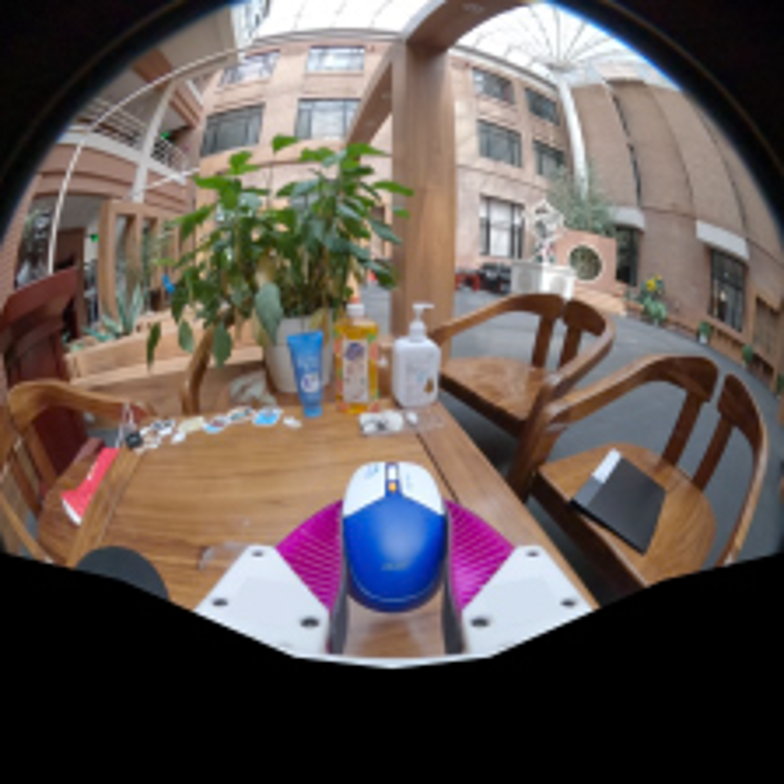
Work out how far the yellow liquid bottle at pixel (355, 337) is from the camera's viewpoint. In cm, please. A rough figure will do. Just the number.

53

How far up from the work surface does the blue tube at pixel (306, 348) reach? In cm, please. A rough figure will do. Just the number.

15

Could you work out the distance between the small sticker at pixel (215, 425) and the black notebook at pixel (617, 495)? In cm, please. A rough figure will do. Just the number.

89

